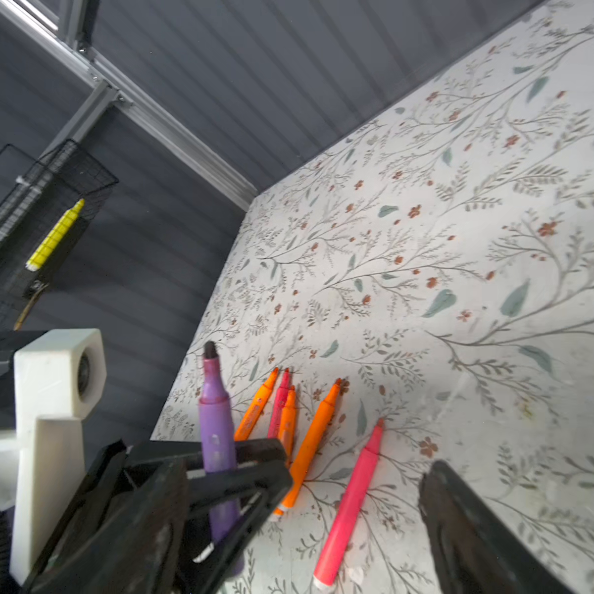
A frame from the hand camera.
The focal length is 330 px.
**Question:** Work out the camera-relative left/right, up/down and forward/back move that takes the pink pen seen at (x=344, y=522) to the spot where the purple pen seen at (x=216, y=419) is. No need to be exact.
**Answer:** Left by 7 cm / up by 11 cm / back by 10 cm

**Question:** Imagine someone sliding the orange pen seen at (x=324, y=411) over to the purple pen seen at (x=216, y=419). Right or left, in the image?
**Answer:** Left

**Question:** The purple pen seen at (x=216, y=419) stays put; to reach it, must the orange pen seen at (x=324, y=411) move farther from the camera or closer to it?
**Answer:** Closer

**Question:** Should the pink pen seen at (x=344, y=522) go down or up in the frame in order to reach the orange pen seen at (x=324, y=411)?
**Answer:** Up

